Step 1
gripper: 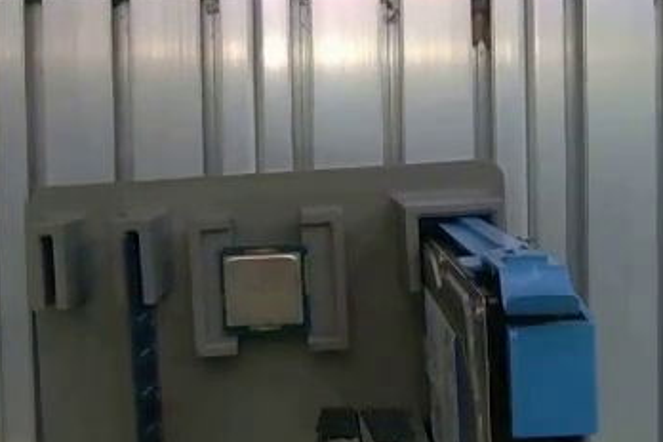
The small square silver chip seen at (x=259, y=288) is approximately 3 centimeters in width.
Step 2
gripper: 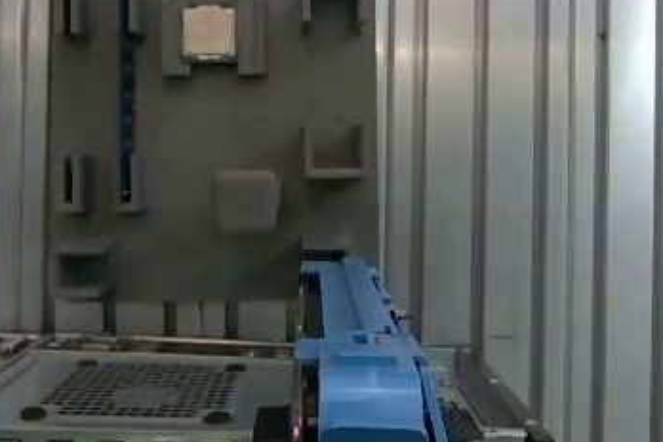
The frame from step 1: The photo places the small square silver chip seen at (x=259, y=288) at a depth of 32 centimeters.
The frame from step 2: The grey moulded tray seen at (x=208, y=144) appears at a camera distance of 48 centimeters.
